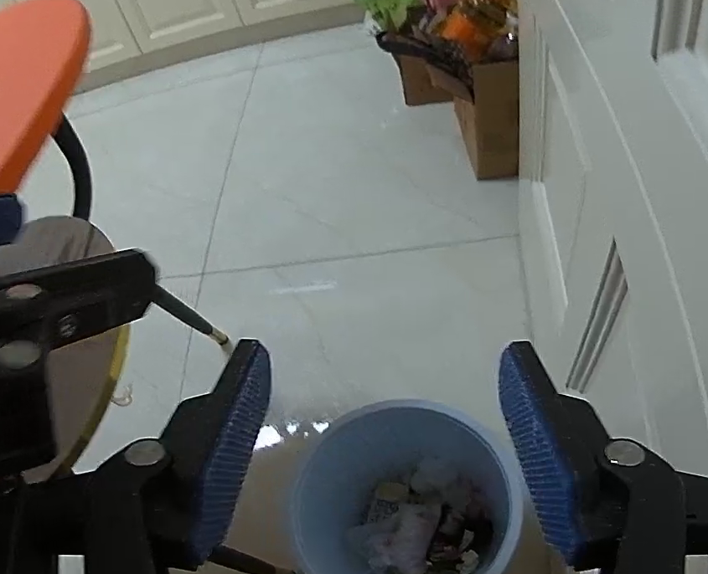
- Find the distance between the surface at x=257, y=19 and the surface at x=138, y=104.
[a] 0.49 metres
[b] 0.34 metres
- [a] 0.49 metres
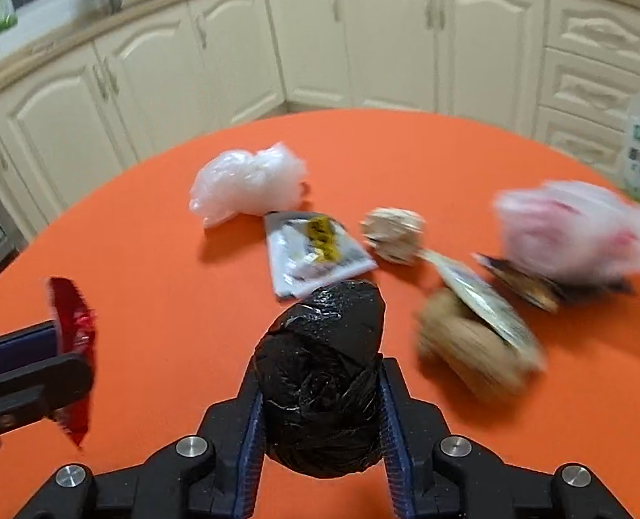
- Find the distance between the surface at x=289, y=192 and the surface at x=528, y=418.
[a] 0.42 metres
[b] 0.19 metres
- [b] 0.19 metres
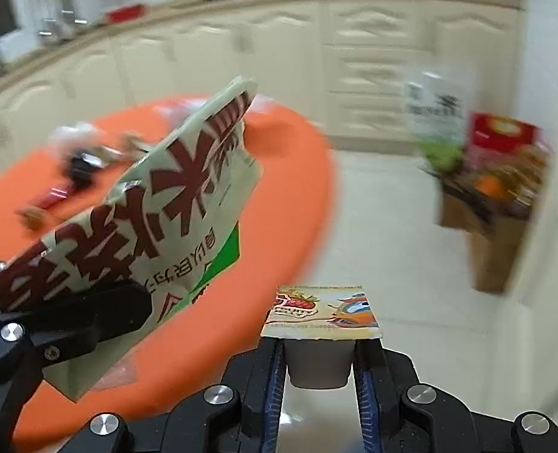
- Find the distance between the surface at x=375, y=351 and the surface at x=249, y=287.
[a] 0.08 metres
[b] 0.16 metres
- [b] 0.16 metres
